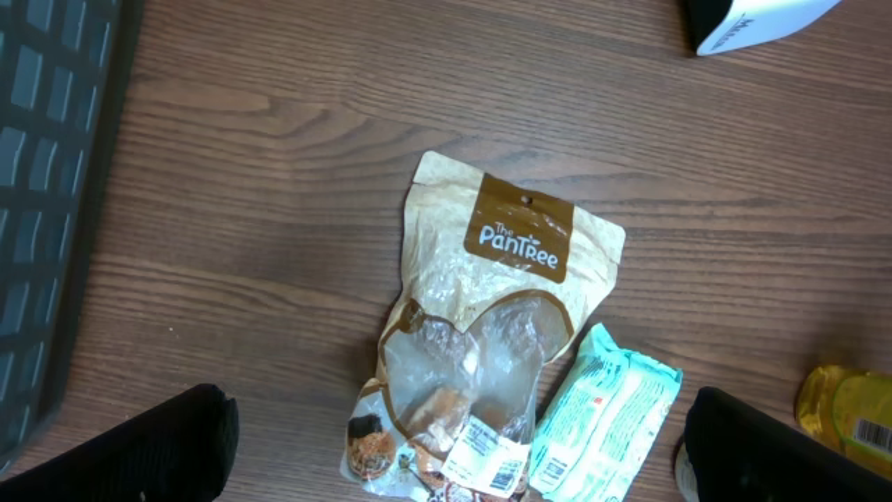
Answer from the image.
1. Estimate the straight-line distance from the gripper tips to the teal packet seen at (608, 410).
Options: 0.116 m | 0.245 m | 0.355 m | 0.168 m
0.245 m
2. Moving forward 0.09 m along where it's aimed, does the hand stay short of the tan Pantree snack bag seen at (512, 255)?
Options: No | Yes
Yes
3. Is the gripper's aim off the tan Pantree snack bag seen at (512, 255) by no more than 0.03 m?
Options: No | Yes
No
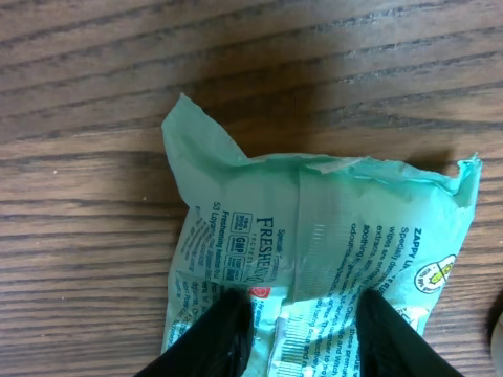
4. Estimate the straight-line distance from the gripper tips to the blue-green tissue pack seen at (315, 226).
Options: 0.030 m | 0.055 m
0.030 m
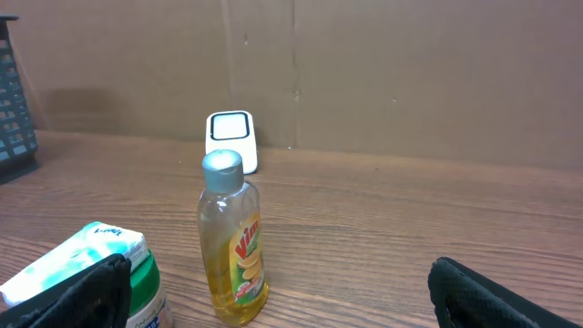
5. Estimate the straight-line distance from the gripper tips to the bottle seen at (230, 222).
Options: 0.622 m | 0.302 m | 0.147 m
0.147 m
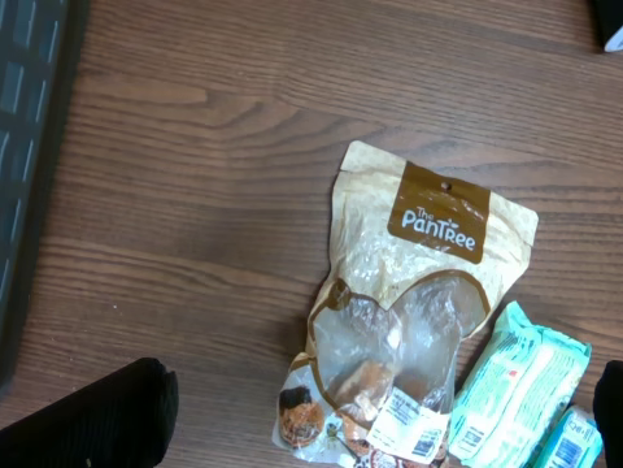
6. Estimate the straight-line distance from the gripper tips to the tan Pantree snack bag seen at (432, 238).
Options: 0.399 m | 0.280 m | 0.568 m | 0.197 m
0.197 m
